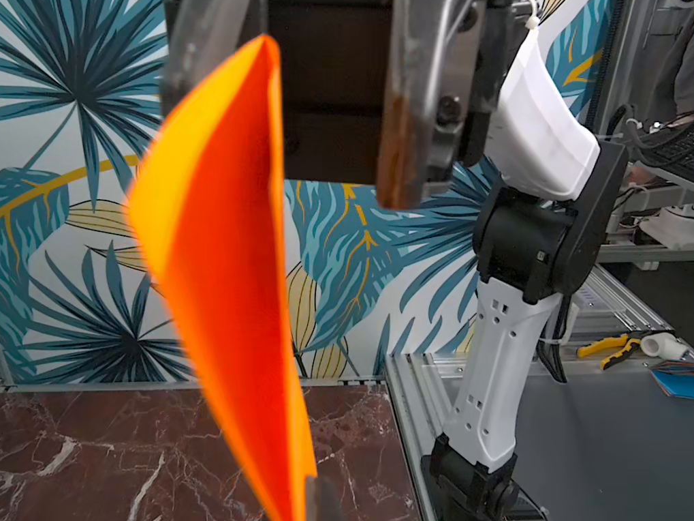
<question>Measured from the camera, is point (402, 254) farther than point (568, 203)?</question>
<answer>yes</answer>
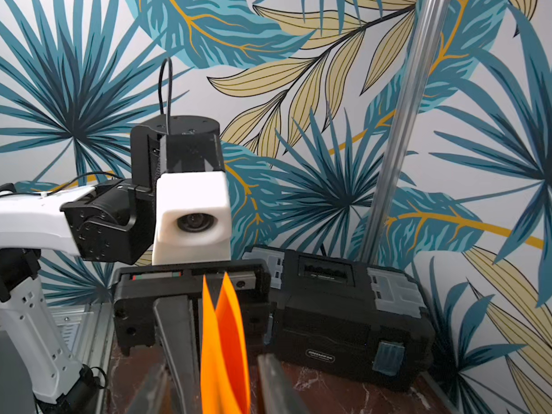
<question>Measured from the camera, is point (343, 226) farther than point (484, 184)?</question>
<answer>yes</answer>
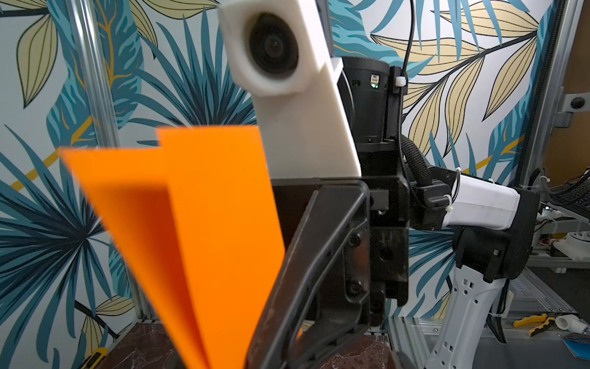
<question>Measured from the camera, is point (463, 66) farther than point (427, 186)?</question>
<answer>yes</answer>
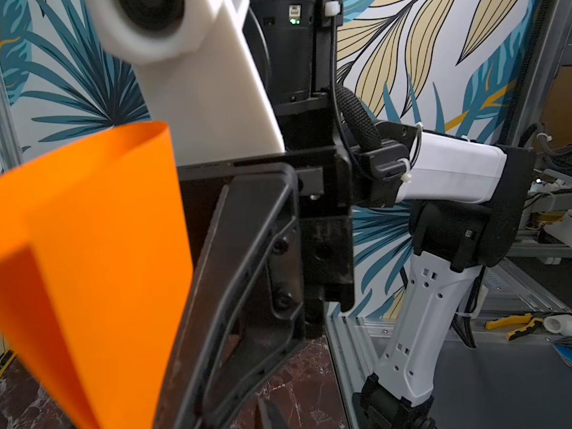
<question>Measured from the camera, is point (316, 24) farther than point (125, 254)?</question>
<answer>yes</answer>
